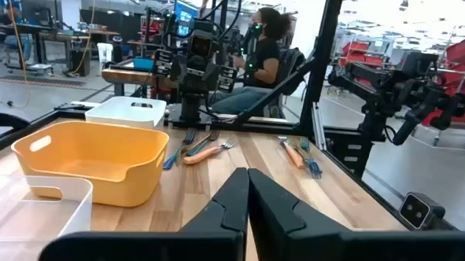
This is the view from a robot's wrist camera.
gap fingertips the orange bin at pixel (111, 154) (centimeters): 44.0
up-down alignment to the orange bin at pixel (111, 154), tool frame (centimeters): down: 14.4
